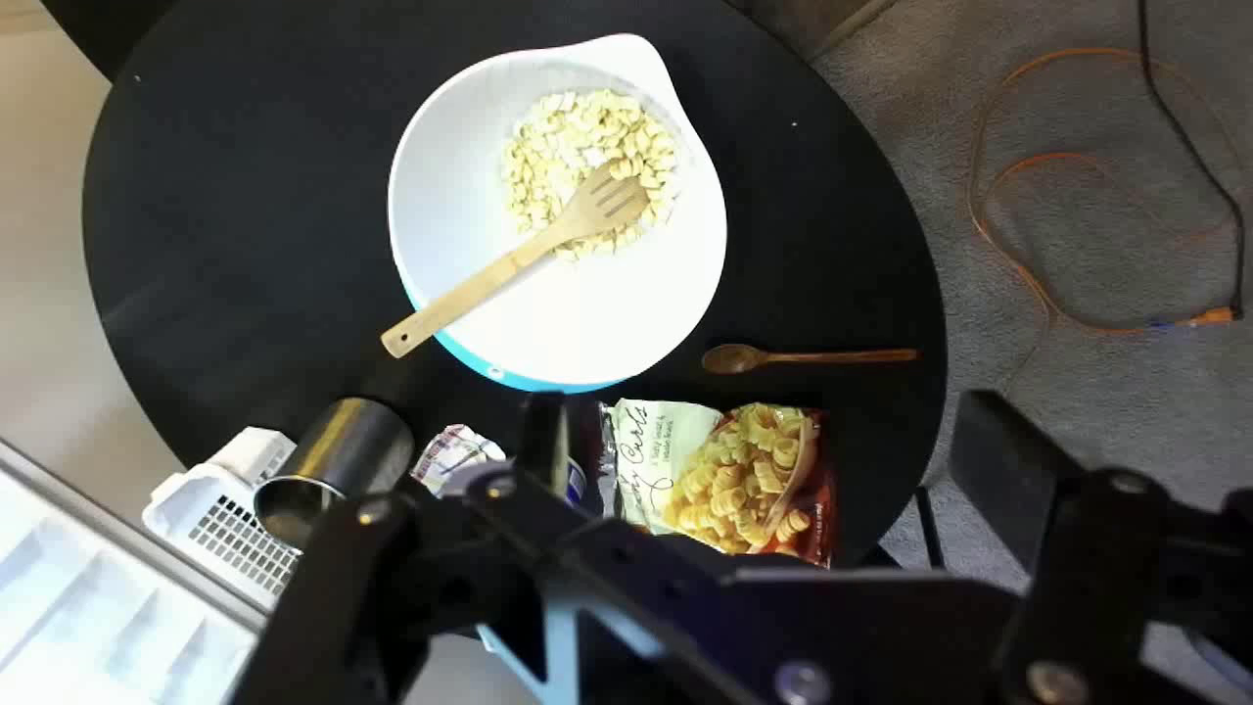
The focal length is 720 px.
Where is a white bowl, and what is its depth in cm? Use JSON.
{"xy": [440, 176], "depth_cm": 63.1}
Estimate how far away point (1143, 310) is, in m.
1.49
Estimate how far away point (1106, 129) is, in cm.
131.4
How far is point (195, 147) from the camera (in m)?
0.77
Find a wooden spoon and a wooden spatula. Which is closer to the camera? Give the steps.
Wooden spoon: pixel (812, 359), depth ≈ 80.1 cm
Wooden spatula: pixel (489, 280), depth ≈ 66.0 cm
Compare the depths: 66.0 < 80.1
Closer: wooden spatula
